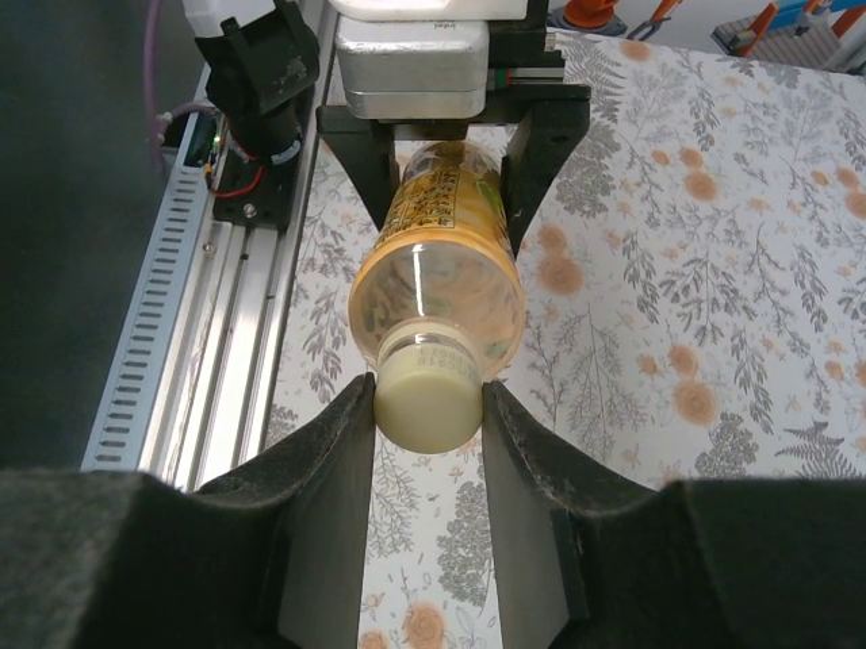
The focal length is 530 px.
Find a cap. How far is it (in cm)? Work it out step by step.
Pixel: (428, 388)
Opposite edges: (428, 323), (428, 453)
Size in pixels = 453 - 323 = 130 px
Real size ≈ 3.6 cm
Depth = focal length × real size / size in pixels = 530 × 3.6 / 130 = 14.7 cm
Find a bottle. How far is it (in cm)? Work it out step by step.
Pixel: (437, 300)
Opposite edges: (349, 316), (518, 281)
Size in pixels = √((518 - 349)² + (316 - 281)²) = 173 px
Real size ≈ 5.8 cm
Depth = focal length × real size / size in pixels = 530 × 5.8 / 173 = 17.8 cm
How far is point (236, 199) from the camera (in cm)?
50.2
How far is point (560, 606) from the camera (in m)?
0.06
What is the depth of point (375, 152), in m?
0.22
